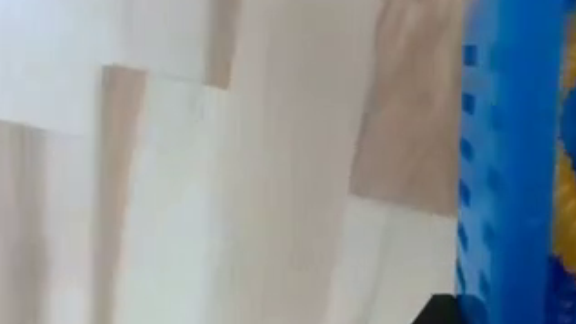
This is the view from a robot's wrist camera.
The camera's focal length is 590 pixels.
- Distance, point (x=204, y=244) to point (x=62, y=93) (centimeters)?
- 6.8 cm
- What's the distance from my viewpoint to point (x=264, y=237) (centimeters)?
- 20.1 cm
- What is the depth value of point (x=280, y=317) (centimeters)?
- 20.4 cm
